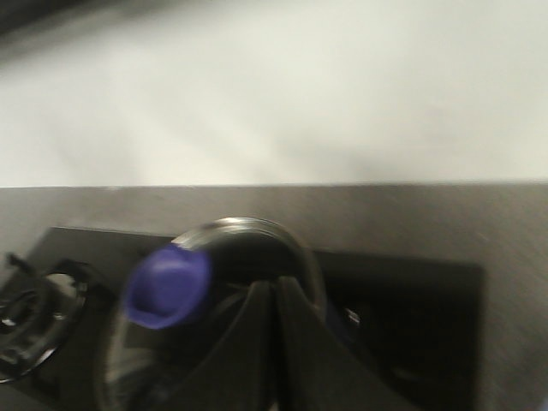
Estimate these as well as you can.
Work out how far the blue knob located at (168, 287) is from the camera's viewpoint.
Answer: ~27.0 centimetres
What's the distance to point (382, 134) from the camera position?
Answer: ~45.9 centimetres
How far back is point (134, 188) relative to point (235, 143), as seen by the camera?
Answer: ~21.2 centimetres
Looking at this photo, what's the depth of point (111, 180)?
Answer: ~73.9 centimetres
Judge whether point (311, 125) lies more than 70 centimetres away from the camera. True or false?
Answer: false
What's the depth of point (494, 190) in this frame?
Answer: ~44.2 centimetres
What's the depth to point (138, 14)?
Answer: ~44.1 centimetres
What's the distance between the blue knob located at (168, 287) and point (138, 14)?
Answer: ~31.0 centimetres
